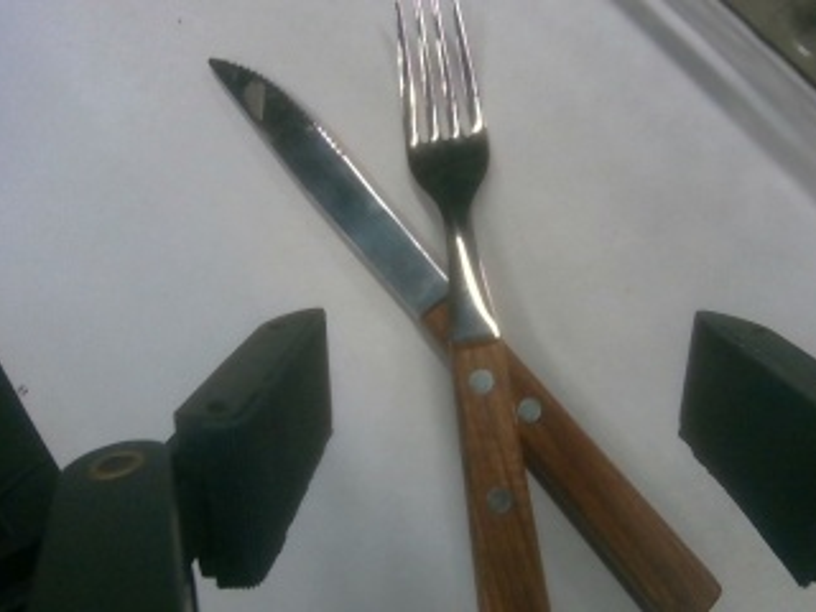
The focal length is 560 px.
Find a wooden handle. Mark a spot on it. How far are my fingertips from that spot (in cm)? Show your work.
Where the fingertips would meet: pixel (499, 348), depth ≈ 11.2 cm
Wooden handle: pixel (661, 572), depth ≈ 12.8 cm
Forward = object depth - fingertip depth = 12.8 - 11.2 = 1.6 cm
Right of the fingertips ≈ 3.9 cm
Down from the fingertips ≈ 5.4 cm
Distance = sqrt(forward^2 + right^2 + down^2) = sqrt(1.6^2 + 3.9^2 + 5.4^2) = 6.9 cm
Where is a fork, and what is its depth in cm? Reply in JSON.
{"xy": [447, 144], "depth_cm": 16.5}
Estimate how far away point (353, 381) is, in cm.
15.4
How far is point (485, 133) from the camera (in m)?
0.166
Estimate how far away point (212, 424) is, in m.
0.066
